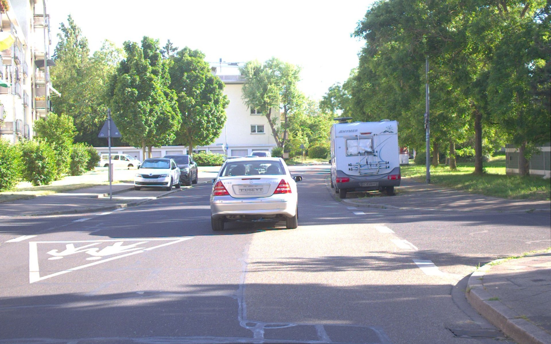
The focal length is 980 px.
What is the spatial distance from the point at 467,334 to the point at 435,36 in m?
28.7

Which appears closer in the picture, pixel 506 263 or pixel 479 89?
pixel 506 263

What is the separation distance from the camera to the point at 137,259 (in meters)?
14.4

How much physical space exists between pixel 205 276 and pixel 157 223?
9.93 m

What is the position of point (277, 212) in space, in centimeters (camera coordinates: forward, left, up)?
(1795, -6, -80)

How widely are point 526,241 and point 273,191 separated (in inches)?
179

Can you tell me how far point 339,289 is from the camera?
11392 millimetres

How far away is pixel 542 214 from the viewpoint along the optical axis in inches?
918

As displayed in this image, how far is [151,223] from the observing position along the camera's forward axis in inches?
875

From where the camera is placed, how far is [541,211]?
24.3 metres

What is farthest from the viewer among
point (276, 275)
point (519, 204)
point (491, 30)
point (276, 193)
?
point (491, 30)

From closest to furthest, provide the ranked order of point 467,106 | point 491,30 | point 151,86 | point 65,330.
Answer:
point 65,330 < point 491,30 < point 467,106 < point 151,86

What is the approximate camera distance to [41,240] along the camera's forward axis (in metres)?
18.6

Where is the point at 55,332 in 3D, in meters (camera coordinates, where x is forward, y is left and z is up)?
(8.77, 1.94, -1.45)

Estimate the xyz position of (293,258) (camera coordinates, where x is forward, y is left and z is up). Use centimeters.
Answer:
(1426, -29, -130)

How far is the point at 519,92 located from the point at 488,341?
23927 millimetres

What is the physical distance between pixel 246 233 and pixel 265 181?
1342 millimetres

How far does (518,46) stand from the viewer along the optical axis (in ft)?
106

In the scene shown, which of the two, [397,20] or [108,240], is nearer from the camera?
[108,240]

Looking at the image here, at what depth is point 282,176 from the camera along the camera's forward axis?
729 inches

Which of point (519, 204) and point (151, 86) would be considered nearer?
point (519, 204)

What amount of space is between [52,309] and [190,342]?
225 cm

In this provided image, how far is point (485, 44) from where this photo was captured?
35.0 meters
